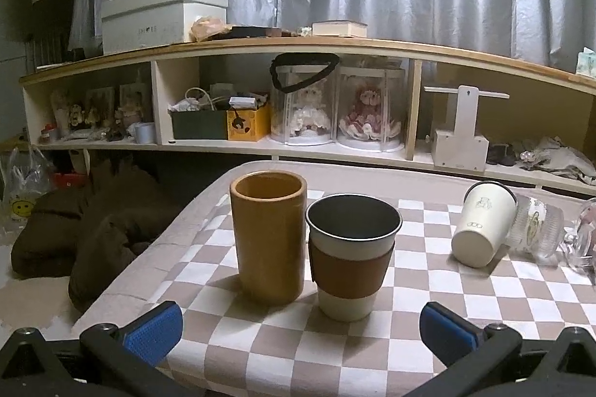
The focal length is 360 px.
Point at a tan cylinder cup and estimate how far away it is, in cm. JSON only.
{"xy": [268, 234], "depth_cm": 32.2}
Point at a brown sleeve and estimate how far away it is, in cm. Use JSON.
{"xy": [351, 276], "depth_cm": 30.4}
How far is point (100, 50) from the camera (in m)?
0.944
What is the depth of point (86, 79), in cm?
124.2
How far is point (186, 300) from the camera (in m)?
0.366
